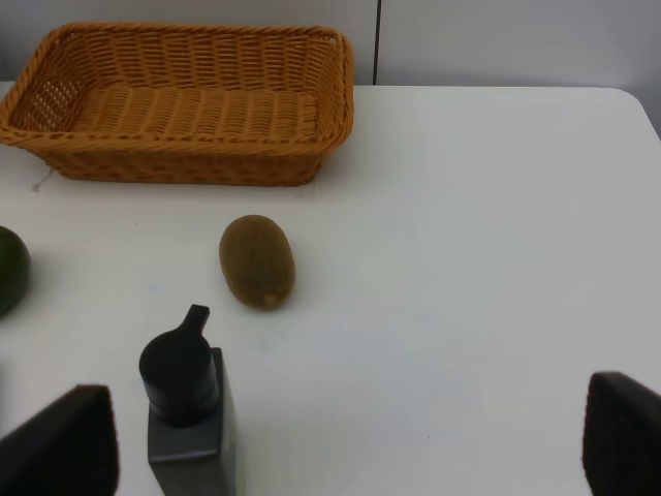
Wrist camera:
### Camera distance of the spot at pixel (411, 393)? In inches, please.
Estimated at 16.4 inches.

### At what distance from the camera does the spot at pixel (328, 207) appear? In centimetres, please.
Its depth is about 54.6 centimetres.

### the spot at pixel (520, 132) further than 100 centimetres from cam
No

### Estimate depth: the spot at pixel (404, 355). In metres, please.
0.437 metres.

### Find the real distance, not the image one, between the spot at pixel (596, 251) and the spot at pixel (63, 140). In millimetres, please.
About 432 millimetres apart.

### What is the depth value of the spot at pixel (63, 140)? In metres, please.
Its depth is about 0.492 metres.

